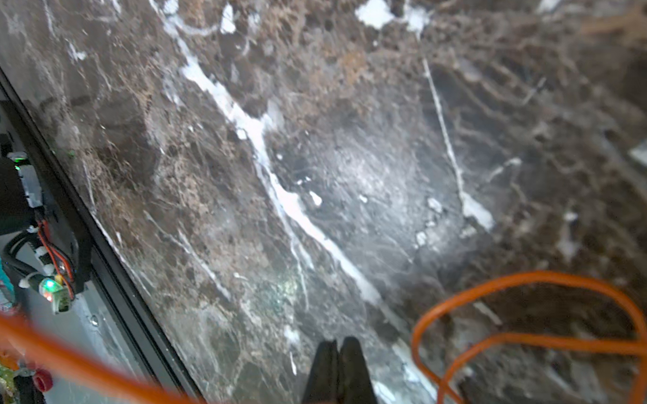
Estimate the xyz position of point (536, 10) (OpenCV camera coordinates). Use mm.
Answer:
(45, -38, 61)

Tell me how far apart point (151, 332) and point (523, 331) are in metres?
0.229

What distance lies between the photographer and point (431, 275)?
0.091 m

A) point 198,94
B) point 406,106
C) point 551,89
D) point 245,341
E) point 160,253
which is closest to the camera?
point 551,89

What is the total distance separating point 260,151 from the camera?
123 mm

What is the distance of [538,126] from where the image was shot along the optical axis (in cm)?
6.6

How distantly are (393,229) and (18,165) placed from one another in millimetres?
340

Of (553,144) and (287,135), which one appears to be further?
(287,135)

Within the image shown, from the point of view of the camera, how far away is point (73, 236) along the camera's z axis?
0.845 feet

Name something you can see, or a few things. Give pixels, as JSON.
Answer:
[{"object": "thin orange cable", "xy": [523, 283]}]

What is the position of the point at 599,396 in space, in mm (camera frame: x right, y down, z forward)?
(63, 41, 72)

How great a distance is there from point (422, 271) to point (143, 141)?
0.163 m

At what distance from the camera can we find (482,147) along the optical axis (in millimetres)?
74

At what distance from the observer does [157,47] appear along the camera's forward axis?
15.0 centimetres

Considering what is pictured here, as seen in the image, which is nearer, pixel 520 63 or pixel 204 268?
pixel 520 63

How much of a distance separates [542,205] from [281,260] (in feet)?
0.302

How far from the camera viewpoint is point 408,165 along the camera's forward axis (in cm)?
8.7

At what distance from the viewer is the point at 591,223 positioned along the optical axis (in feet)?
0.212
